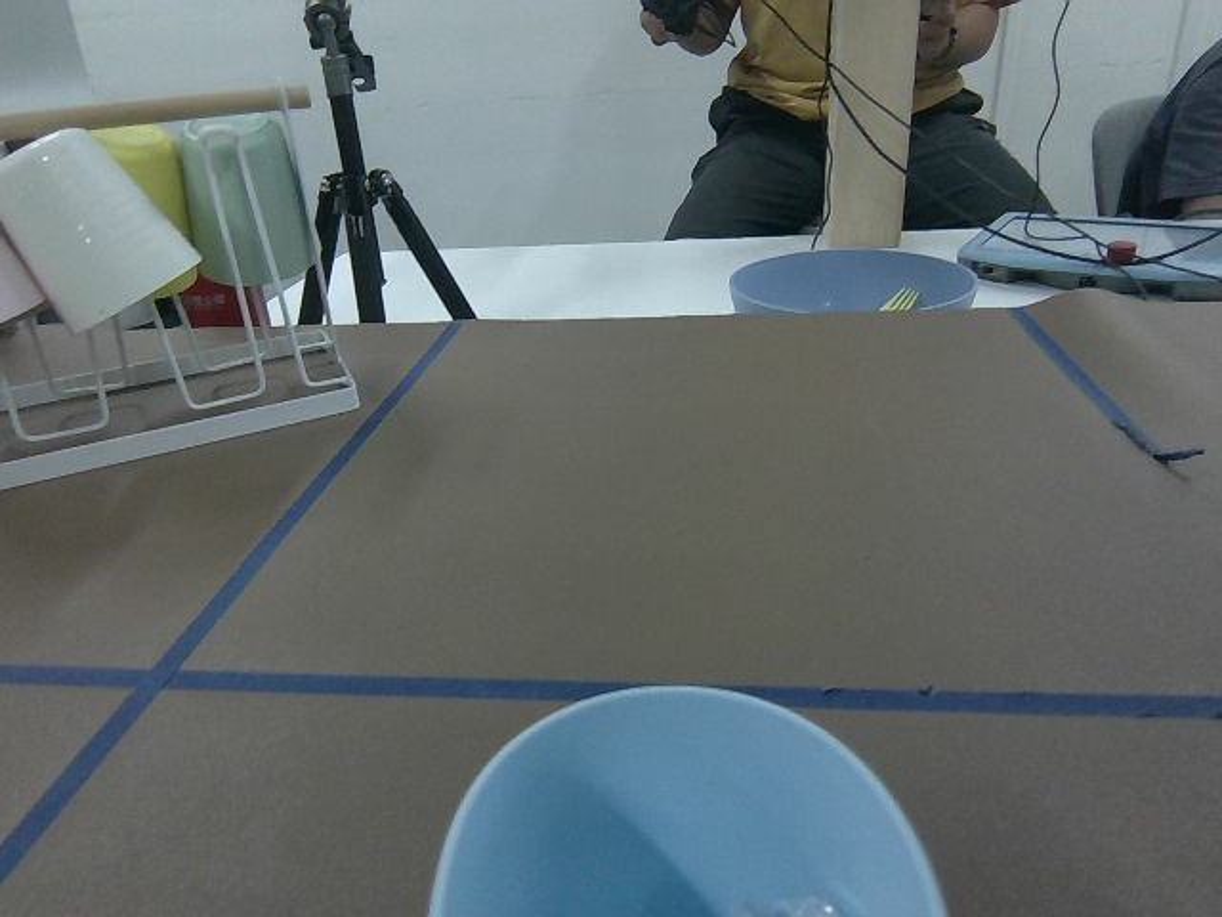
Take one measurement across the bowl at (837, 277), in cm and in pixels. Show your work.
True size ≈ 19.6 cm
Edges: (730, 282), (974, 278)
Size in pixels = √((974 - 730)² + (282 - 278)²) = 244 px
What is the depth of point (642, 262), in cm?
119.4
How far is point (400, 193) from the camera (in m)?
0.827
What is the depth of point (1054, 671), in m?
0.293
